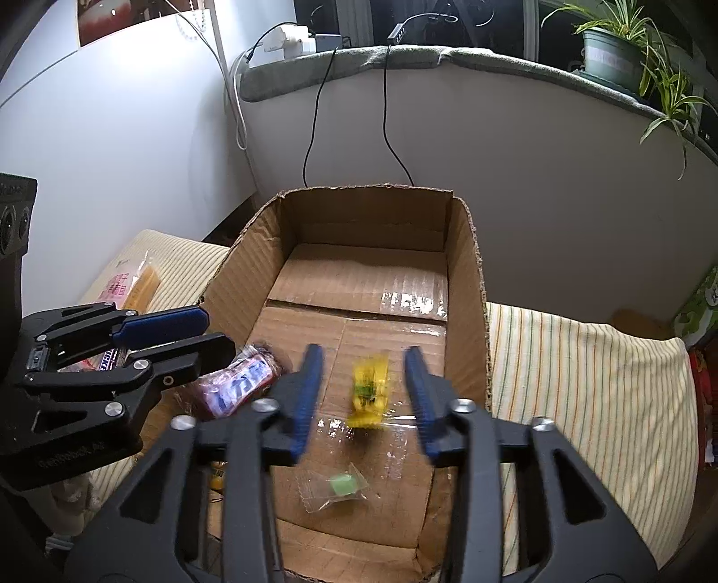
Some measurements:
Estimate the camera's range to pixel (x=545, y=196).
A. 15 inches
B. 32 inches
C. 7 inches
A. 15 inches
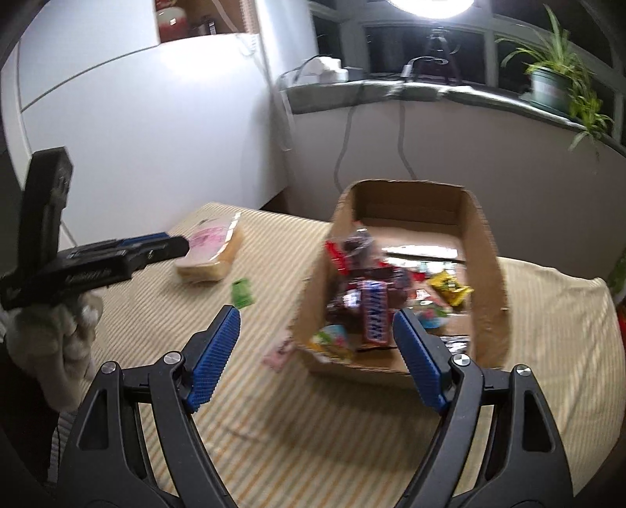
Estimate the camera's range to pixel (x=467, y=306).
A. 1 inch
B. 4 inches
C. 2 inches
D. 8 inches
D. 8 inches
